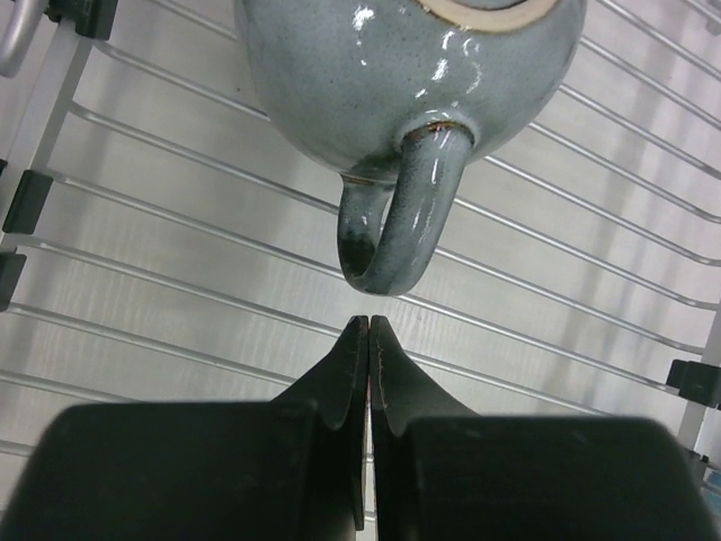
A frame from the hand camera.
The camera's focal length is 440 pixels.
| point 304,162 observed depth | 21 cm |
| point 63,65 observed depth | 13 cm |
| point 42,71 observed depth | 13 cm |
